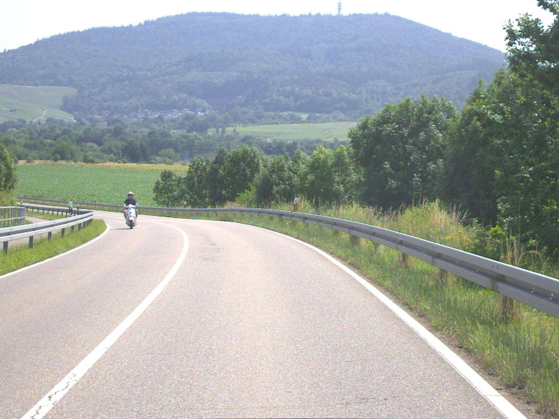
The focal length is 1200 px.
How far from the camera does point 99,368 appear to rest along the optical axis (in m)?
10.1

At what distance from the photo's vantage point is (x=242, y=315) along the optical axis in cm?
1429

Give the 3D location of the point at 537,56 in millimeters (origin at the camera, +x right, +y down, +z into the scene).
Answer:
(4345, -2564, 20132)

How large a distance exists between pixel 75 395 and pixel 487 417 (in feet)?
9.75

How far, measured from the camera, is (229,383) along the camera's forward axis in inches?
364

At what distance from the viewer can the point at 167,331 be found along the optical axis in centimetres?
1267

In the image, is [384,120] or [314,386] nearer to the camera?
[314,386]

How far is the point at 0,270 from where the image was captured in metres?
22.2

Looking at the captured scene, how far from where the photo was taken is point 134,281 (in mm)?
20083

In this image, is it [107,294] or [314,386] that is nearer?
[314,386]

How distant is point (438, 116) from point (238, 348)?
37.8 m

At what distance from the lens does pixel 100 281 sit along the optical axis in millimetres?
19978

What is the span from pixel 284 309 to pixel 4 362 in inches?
201

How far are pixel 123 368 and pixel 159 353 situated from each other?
0.92m

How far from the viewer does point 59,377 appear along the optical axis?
9.58 metres

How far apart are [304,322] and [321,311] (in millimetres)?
1146

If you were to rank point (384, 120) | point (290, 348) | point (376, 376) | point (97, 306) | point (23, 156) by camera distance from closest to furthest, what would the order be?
point (376, 376) → point (290, 348) → point (97, 306) → point (384, 120) → point (23, 156)

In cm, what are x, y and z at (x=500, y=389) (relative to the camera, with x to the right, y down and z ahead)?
(162, 132, 878)

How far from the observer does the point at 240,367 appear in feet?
33.0

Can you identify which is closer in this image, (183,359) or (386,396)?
(386,396)

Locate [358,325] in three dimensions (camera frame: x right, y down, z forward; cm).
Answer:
(86, 125, 1295)

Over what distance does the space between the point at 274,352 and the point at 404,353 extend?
1166 mm

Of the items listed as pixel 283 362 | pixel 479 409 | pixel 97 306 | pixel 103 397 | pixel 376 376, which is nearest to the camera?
pixel 479 409
